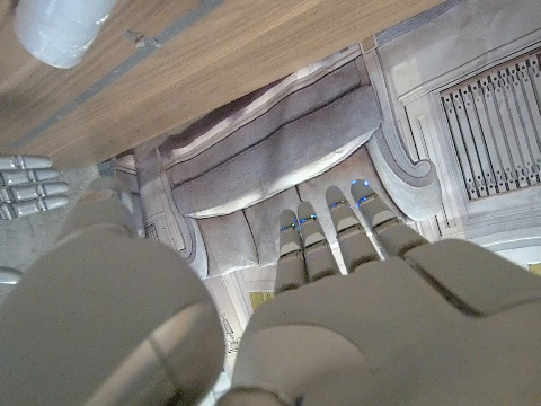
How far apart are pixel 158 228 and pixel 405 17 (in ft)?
2.458

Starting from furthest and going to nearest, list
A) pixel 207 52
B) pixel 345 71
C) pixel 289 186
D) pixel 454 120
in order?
pixel 289 186 > pixel 345 71 > pixel 454 120 > pixel 207 52

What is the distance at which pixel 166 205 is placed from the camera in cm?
74.4

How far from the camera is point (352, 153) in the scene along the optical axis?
18.99 inches

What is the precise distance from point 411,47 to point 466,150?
18.7 centimetres

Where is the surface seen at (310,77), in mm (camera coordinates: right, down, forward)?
(82, -230, 504)

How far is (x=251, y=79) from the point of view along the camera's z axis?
1.619 feet

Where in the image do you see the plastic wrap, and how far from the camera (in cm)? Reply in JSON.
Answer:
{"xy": [64, 28], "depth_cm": 21.3}

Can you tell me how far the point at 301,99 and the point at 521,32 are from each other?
0.353m

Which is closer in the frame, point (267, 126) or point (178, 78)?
point (178, 78)

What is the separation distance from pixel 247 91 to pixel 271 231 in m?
0.290

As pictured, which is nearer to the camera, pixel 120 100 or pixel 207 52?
pixel 207 52

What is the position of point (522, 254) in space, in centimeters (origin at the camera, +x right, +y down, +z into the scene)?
(42.0, 7.8, 38.6)

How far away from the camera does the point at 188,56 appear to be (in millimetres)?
361

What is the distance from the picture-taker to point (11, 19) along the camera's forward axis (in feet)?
0.780

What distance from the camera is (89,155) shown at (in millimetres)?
683

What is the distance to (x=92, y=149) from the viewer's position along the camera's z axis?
2.116 ft

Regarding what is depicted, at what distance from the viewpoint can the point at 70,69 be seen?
0.322 meters
